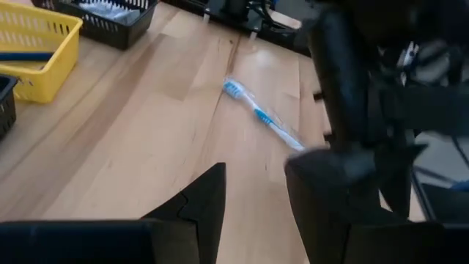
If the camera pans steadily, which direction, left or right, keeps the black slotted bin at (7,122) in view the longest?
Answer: left
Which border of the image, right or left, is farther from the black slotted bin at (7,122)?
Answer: right
